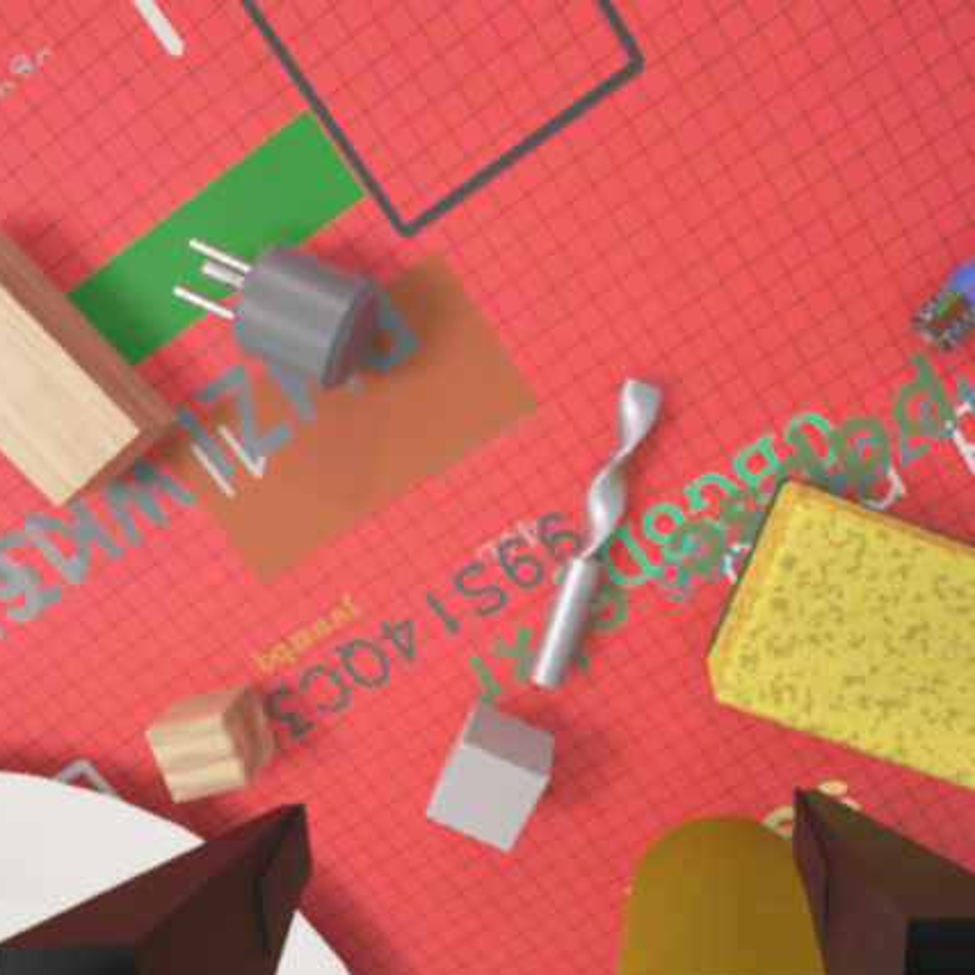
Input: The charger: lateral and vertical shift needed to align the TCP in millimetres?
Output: 67 to the left and 84 up
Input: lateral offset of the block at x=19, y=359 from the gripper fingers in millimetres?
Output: 142 to the left
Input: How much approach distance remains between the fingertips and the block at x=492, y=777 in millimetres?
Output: 101
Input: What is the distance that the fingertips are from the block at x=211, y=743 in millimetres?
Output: 154
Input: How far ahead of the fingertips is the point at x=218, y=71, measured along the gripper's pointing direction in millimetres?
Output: 128
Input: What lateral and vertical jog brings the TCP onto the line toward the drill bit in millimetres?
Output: 8 to the right and 22 up
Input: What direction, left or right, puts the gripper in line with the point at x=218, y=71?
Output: left
